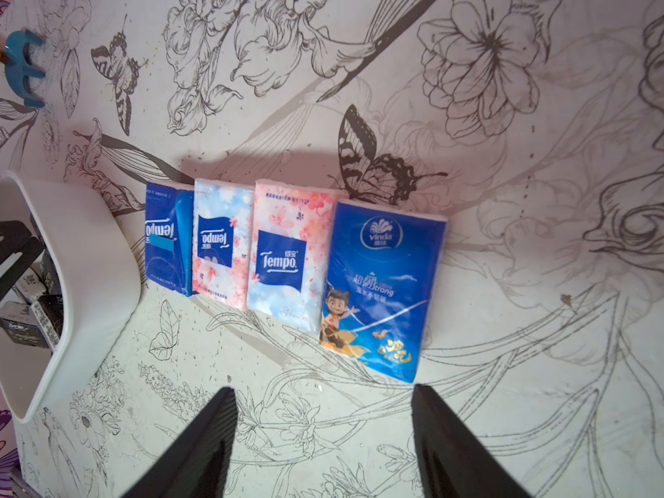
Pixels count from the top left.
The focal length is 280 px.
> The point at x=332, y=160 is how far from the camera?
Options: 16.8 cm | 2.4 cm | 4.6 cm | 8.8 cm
16.8 cm
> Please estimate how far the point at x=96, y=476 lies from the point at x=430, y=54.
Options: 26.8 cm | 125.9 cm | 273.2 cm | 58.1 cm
58.1 cm
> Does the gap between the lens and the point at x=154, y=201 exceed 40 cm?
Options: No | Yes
No
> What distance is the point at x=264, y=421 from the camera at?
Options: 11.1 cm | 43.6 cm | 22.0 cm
22.0 cm
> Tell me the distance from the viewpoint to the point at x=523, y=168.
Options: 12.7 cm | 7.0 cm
12.7 cm
